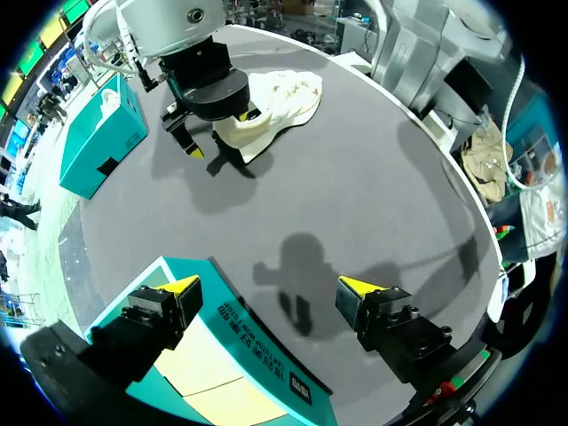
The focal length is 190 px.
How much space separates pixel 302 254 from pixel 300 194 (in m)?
0.105

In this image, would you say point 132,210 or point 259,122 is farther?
point 132,210

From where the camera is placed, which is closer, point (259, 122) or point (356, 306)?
point (356, 306)

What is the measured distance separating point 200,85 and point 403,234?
404mm

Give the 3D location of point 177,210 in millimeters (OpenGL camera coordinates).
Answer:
(-201, 4, -339)

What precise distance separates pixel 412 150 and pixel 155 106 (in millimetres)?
752

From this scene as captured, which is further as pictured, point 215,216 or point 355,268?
point 215,216

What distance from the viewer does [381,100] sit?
401mm

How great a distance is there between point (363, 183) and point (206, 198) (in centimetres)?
30.5

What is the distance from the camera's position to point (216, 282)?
0.273 m

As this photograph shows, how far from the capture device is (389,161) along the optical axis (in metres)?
0.348

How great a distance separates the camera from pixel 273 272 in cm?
30.3

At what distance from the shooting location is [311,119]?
1.250 feet

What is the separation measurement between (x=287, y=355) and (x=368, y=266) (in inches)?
8.45

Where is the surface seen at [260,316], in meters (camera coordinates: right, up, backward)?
(-0.030, -0.176, -0.284)

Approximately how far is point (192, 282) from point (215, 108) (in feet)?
0.523

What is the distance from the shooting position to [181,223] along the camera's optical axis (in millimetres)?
332

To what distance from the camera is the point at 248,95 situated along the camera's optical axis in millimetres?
172

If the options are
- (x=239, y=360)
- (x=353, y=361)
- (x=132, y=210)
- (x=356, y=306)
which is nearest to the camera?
(x=356, y=306)

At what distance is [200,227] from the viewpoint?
328 millimetres

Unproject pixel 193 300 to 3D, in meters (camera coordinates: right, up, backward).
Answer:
(-0.049, -0.051, -0.092)

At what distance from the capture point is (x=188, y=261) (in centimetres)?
24.1

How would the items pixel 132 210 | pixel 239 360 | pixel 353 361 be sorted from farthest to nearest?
1. pixel 132 210
2. pixel 353 361
3. pixel 239 360
